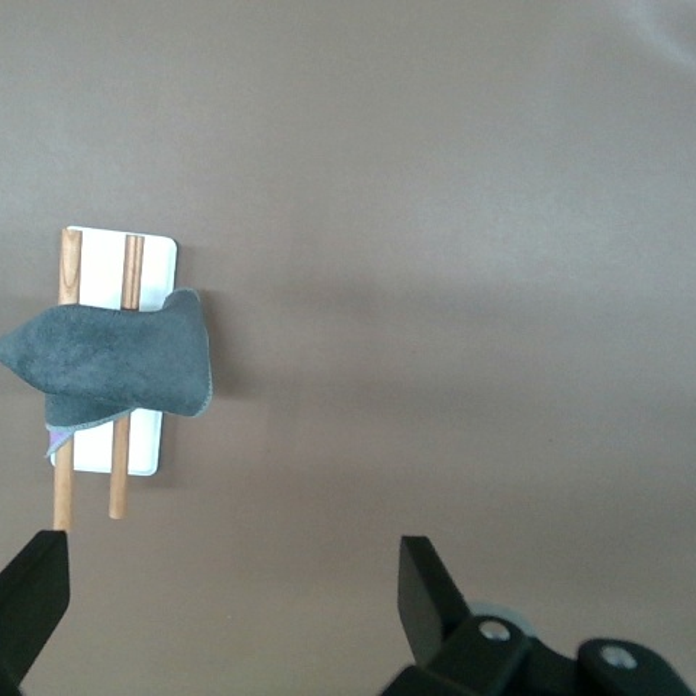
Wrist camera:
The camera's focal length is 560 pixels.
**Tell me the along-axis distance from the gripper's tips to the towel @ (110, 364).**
25.4 cm

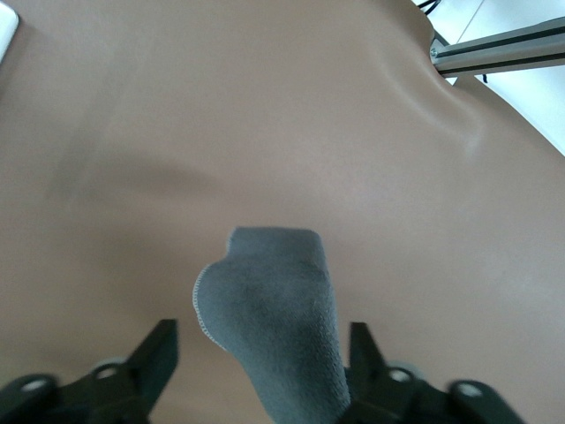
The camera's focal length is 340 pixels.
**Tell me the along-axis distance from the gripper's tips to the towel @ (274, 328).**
2.5 cm

